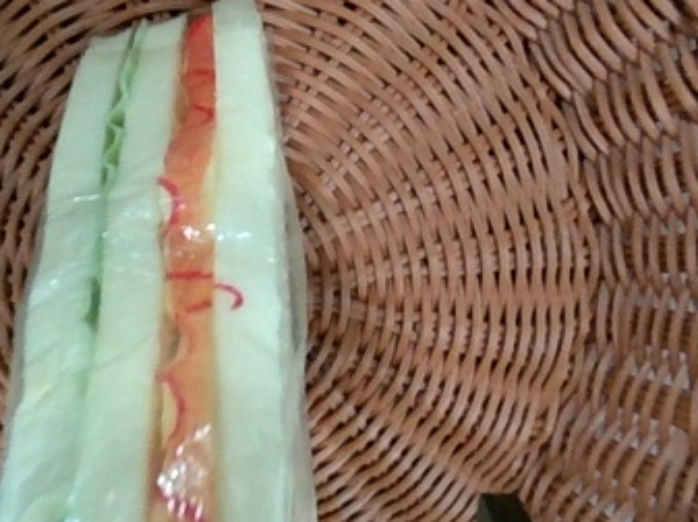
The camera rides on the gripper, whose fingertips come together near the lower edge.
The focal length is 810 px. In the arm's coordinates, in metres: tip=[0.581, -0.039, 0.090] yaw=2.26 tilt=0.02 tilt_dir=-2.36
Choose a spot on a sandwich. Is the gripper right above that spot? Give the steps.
Sandwich: at (166, 363)
Going straight down, the gripper lands at: (246, 504)
Error right in the picture ≈ -0.012 m
Error up in the picture ≈ 0.034 m
Picture right, in the arm's axes = (cos(yaw), sin(yaw)) = (cos(2.26), sin(2.26)) = (-0.636, 0.772)
Picture up, in the arm's axes = (-sin(yaw), cos(yaw)) = (-0.772, -0.636)
Move = error right × picture right + error up × picture up = -0.012 × (-0.636, 0.772) + 0.034 × (-0.772, -0.636) = (-0.019, -0.031) m
New position = tip + move = (0.581, -0.039) + (-0.019, -0.031) = (0.562, -0.070) m
Distance to move = √((-0.019)² + (-0.031)²) = 0.036 m
Lined up (within 0.02 m)? 0.036 ≥ 0.02, so no
